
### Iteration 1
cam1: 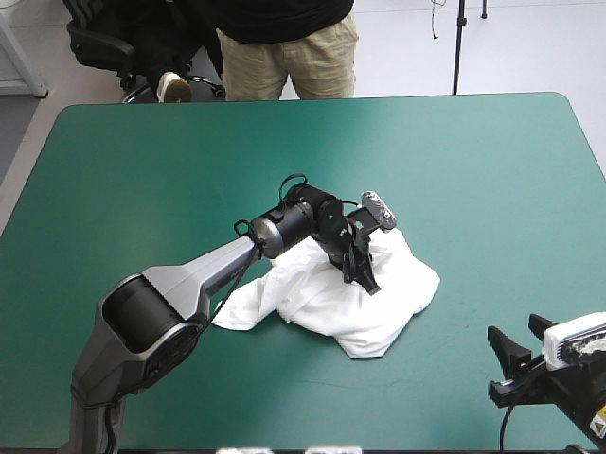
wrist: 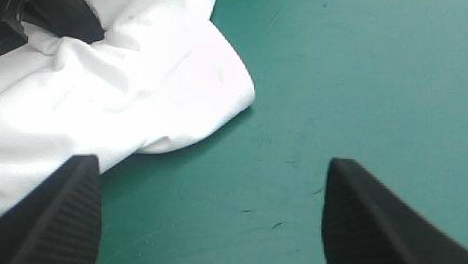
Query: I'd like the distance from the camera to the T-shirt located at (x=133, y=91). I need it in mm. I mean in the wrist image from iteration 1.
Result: Approximately 343 mm.

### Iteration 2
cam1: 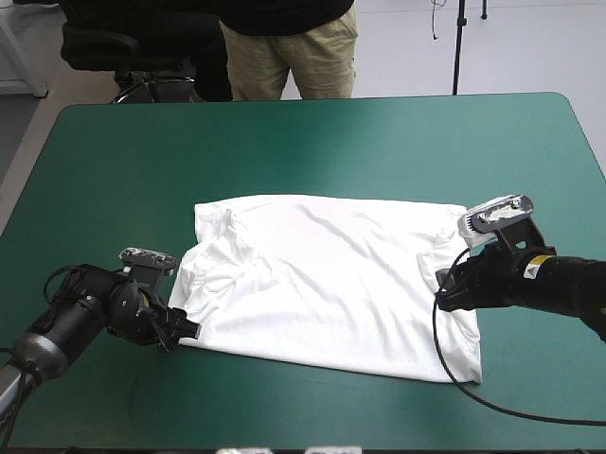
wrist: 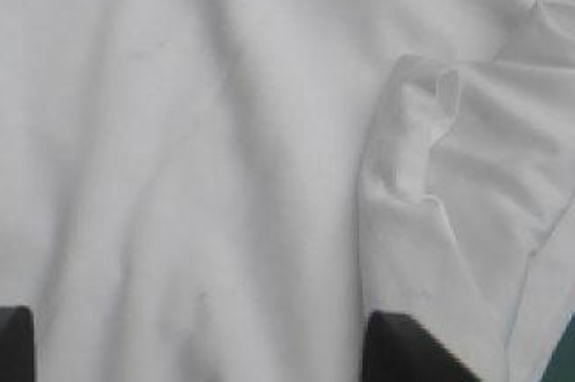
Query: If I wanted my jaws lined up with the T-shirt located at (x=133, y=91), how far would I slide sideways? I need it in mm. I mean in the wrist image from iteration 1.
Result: Left by 49 mm.
